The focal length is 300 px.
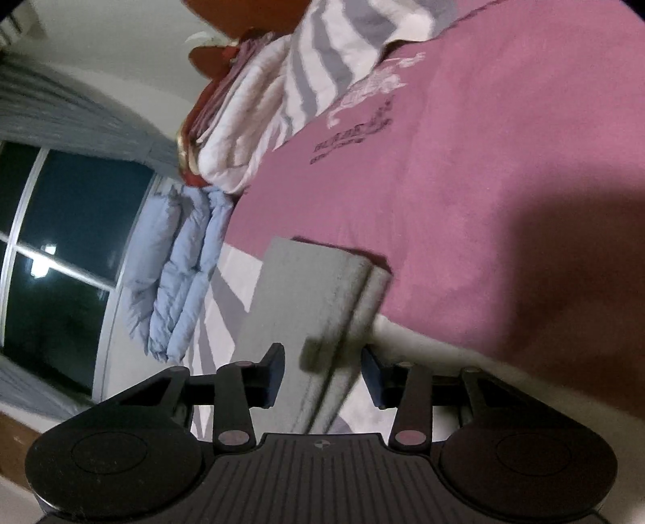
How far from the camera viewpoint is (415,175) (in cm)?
16.5

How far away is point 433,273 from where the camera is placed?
5.20 inches

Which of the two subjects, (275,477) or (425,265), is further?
(425,265)

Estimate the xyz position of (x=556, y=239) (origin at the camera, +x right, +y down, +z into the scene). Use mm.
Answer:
(83, -14, 82)

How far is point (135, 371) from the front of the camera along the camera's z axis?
152.6 centimetres

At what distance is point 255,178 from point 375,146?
0.53 meters

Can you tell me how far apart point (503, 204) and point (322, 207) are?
0.18 meters

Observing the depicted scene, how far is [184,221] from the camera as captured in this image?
776 millimetres

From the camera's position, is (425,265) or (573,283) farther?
(425,265)

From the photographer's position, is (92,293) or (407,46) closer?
(407,46)

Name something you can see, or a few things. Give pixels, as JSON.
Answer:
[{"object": "pants", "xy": [310, 298]}]

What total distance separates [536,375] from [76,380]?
2257 millimetres

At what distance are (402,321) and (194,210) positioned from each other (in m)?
0.79

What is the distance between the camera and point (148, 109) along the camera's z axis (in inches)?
54.07

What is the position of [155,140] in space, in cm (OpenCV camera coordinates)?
(-95.5, -77.7, 136.2)

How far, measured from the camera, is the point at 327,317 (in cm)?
16.1

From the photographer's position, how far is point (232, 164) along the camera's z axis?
747mm

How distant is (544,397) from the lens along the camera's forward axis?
0.237 ft
